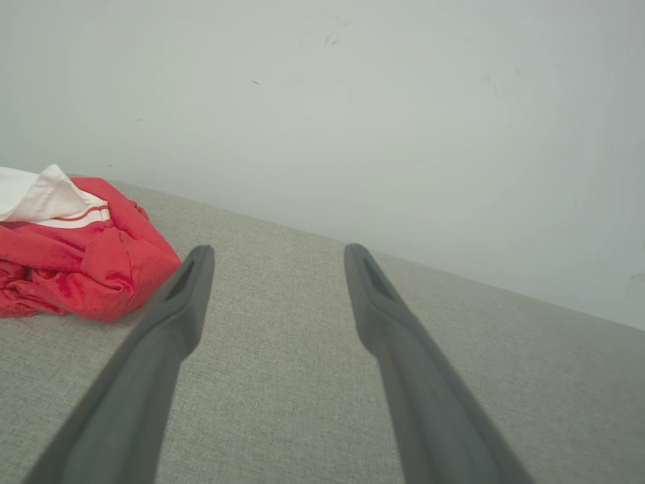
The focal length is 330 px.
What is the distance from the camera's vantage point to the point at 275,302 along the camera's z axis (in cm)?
32.6

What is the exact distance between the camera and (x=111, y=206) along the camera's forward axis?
290 mm

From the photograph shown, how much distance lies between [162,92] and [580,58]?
70.4 centimetres

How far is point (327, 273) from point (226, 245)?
126 mm

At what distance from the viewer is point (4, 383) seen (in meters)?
0.189

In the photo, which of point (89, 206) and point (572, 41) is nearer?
point (89, 206)

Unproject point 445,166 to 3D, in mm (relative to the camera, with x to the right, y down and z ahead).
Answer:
(223, -140, 620)

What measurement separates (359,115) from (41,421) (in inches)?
22.41

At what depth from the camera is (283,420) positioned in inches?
9.07

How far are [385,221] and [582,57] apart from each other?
1.343 ft

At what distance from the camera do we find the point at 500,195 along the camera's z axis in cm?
64.5

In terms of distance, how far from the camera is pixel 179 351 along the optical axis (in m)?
0.077

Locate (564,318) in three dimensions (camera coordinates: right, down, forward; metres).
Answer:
(0.340, 0.109, 0.489)

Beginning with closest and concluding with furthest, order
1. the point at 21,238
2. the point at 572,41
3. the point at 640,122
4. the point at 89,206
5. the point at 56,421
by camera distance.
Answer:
the point at 56,421 → the point at 21,238 → the point at 89,206 → the point at 572,41 → the point at 640,122

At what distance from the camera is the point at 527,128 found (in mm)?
583

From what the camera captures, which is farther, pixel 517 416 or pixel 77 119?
pixel 77 119

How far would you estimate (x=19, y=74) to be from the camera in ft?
1.809

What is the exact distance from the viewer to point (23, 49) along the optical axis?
1.732 feet

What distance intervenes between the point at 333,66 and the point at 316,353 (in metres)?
0.466

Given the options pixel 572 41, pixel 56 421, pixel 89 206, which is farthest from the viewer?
pixel 572 41

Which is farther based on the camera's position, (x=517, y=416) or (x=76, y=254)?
(x=517, y=416)

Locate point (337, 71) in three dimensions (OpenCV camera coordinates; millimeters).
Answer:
(25, -287, 545)

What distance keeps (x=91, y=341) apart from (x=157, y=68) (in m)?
0.512
